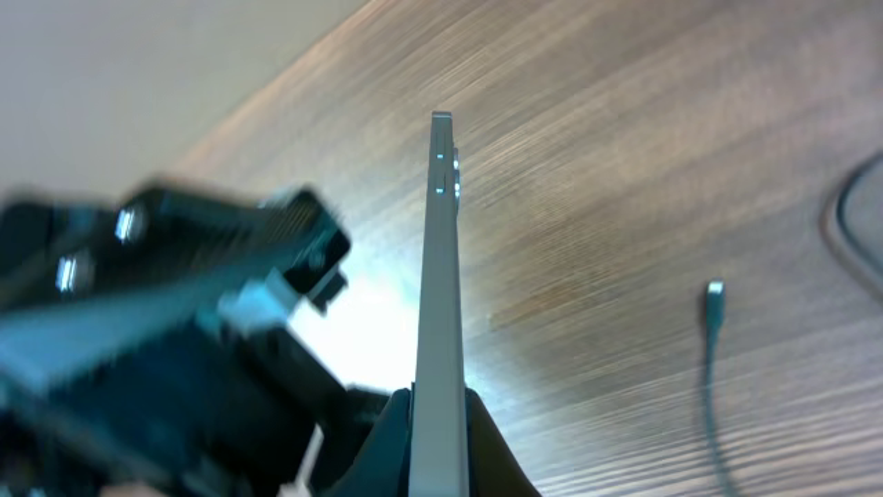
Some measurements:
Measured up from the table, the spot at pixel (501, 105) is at 0.0in.
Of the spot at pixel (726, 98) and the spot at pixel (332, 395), the spot at pixel (332, 395) is higher.
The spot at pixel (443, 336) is 11.7in above the table.
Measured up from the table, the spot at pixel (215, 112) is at 0.7in.
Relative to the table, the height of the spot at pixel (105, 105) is 4.7in.
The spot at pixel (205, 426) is 10.5in above the table.
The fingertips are 11.3in off the table.
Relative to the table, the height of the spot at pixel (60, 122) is 5.5in.
